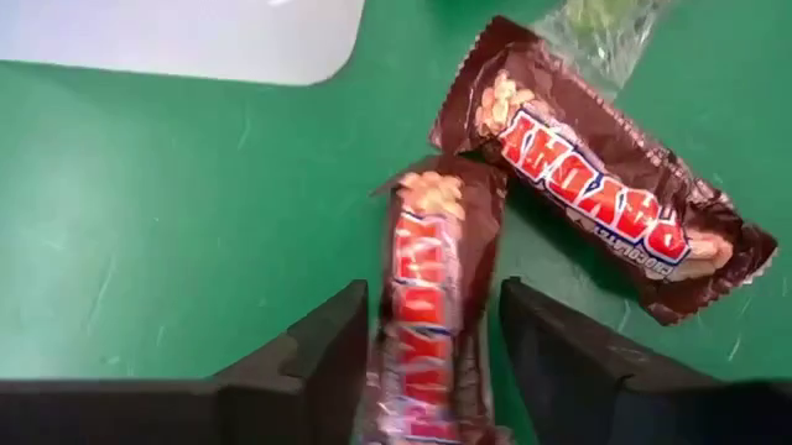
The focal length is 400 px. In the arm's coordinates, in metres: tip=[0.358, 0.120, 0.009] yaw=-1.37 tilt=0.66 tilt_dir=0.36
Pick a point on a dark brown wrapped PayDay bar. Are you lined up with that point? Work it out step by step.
Dark brown wrapped PayDay bar: pixel (426, 324)
Going straight down, the gripper lands at: (436, 296)
Gap right in the picture ≈ -0.002 m
Gap up in the picture ≈ -0.008 m
Picture right, in the arm's axes = (cos(yaw), sin(yaw)) = (cos(-1.37), sin(-1.37)) = (0.199, -0.980)
Picture up, in the arm's axes = (-sin(yaw), cos(yaw)) = (0.980, 0.199)
Move = gap right × picture right + gap up × picture up = -0.002 × (0.199, -0.980) + (-0.008) × (0.980, 0.199) = (-0.008, 0.000) m
New position = tip + move = (0.358, 0.120) + (-0.008, 0.000) = (0.350, 0.120) m
Distance to move = √((-0.008)² + 0.000²) = 0.008 m
Lined up (within 0.02 m)? 0.008 < 0.02, so yes
